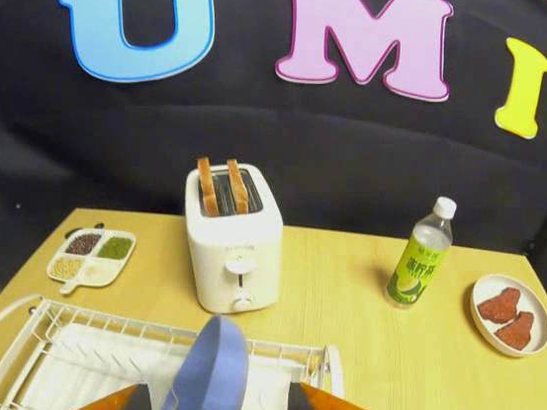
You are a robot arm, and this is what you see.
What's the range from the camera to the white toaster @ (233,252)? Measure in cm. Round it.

38 centimeters.

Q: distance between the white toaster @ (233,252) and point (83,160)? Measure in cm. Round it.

49 centimeters.

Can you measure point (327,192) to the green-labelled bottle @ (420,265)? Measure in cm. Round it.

30 centimeters.

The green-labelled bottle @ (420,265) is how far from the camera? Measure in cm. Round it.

43 centimeters.

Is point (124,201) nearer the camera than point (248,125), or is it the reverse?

Point (248,125).

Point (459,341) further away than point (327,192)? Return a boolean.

False

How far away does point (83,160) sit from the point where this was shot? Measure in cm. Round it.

64 centimeters.

